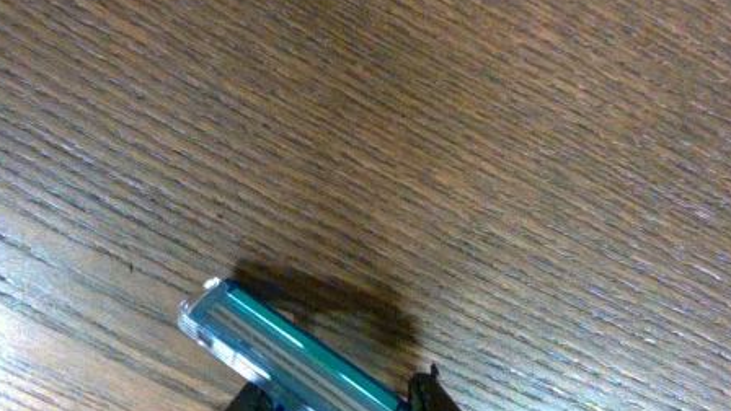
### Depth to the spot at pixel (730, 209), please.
9 cm

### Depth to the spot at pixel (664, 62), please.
9 cm

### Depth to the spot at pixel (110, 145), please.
9 cm

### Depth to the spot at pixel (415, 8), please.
9 cm

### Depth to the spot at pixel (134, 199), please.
9 cm

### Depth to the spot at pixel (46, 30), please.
9 cm

